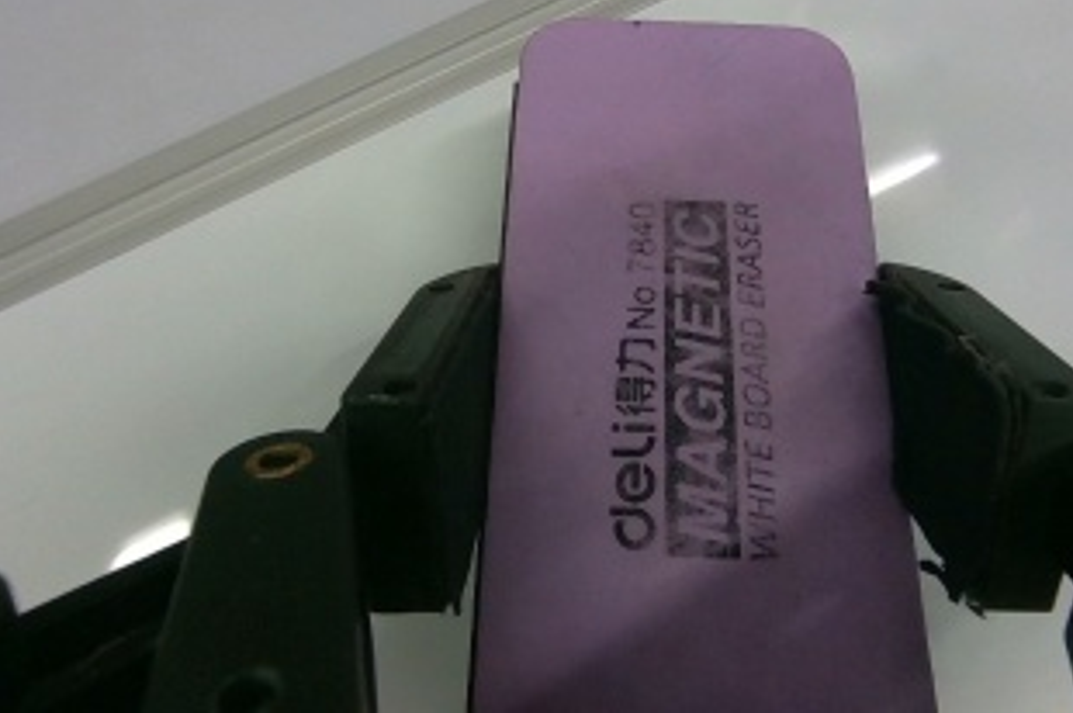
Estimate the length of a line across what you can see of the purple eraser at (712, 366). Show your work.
Real size ≈ 4.3 cm
Edge pixels: (500, 366), (884, 366)
Size in pixels = 884 - 500 = 384 px
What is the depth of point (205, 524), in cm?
5.8
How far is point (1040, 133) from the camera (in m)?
0.138
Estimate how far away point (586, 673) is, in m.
0.072
